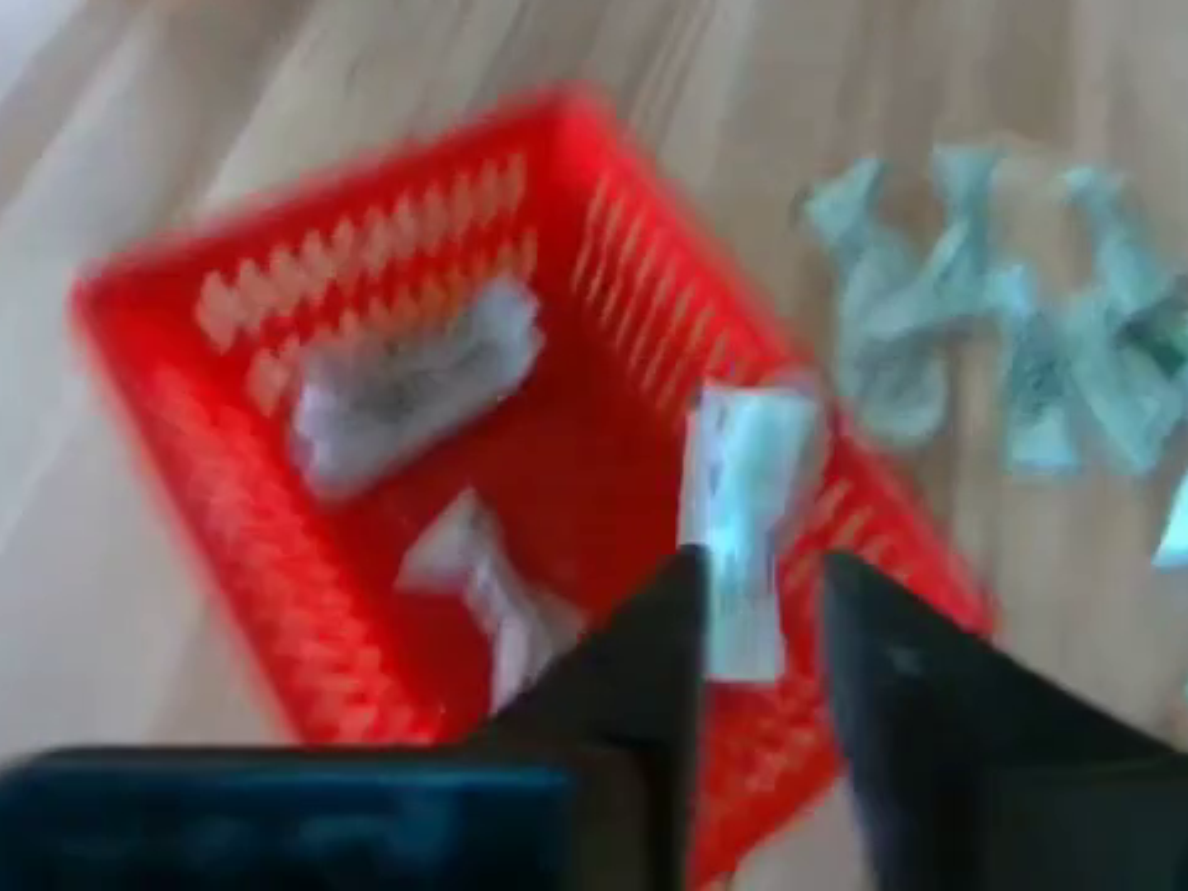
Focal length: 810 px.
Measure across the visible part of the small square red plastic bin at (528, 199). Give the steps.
Actual span ≈ 11.3 cm
Opposite edges: (198, 545), (721, 258)
Span in pixels = sqrt((721 - 198)^2 + (545 - 258)^2) = 597 px
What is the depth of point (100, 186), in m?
0.22
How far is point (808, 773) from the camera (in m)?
0.14
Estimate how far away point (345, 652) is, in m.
0.15
